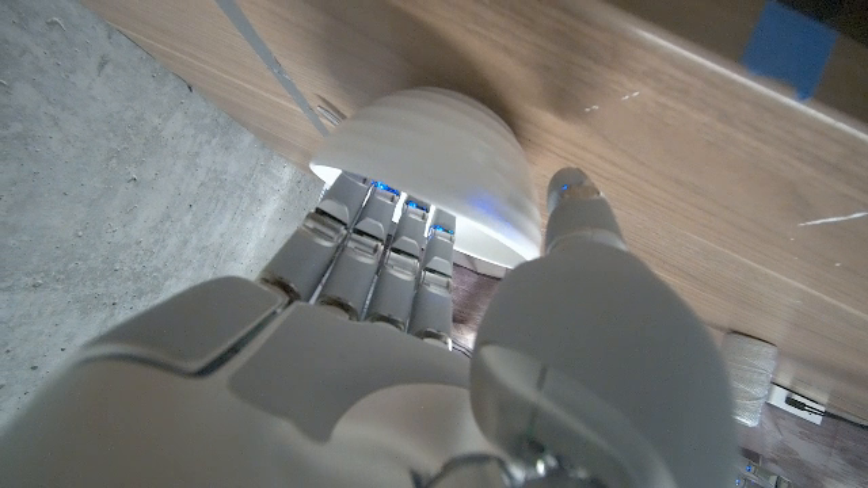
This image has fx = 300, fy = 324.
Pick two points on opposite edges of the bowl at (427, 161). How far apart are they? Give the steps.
Real span ≈ 9.4 cm
Edges: (352, 116), (538, 213)
Apparent span = √((538 − 352)² + (213 − 116)²) = 210 px
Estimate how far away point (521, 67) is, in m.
0.125
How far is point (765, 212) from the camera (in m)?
0.146
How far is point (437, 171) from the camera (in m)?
0.115
